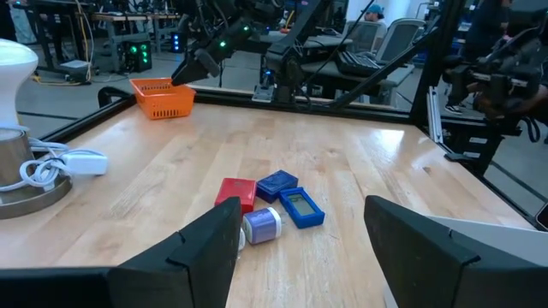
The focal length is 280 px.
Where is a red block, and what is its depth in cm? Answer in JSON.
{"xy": [236, 187], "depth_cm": 35.4}
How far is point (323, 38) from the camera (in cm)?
127.5
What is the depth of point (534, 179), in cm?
251.5
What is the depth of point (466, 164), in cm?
55.6
